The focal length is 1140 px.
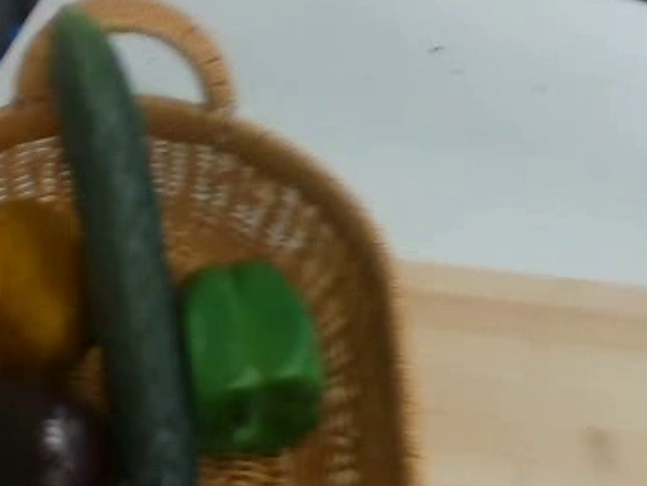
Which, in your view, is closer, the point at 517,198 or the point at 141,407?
the point at 141,407

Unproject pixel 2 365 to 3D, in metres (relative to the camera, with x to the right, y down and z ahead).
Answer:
(-0.149, 0.057, 0.522)

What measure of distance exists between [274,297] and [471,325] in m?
0.14

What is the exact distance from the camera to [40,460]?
44.9 cm

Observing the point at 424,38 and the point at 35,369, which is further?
the point at 424,38

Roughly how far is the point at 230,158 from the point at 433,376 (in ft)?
0.49

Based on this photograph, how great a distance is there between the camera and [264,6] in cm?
75.7

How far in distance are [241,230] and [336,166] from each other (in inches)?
4.12

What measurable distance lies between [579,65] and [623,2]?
0.248 feet

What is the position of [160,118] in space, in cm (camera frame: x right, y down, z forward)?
(-8.1, -6.2, 57.1)

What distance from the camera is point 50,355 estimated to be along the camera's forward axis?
1.652ft

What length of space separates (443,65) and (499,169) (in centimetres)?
9.2

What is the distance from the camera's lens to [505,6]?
0.78 meters

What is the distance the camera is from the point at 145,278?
0.48 meters

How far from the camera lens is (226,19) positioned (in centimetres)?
74.5

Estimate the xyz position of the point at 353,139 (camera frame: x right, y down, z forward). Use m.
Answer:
(0.018, -0.061, 0.689)

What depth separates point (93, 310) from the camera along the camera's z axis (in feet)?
1.60

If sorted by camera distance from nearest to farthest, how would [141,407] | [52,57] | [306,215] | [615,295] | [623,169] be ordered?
[141,407] < [52,57] < [306,215] < [615,295] < [623,169]

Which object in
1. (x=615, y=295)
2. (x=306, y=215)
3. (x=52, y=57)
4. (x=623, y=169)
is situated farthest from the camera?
(x=623, y=169)

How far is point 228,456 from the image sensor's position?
1.713 feet

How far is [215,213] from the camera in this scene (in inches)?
23.33

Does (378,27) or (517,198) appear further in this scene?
(378,27)

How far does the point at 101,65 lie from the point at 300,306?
139 mm
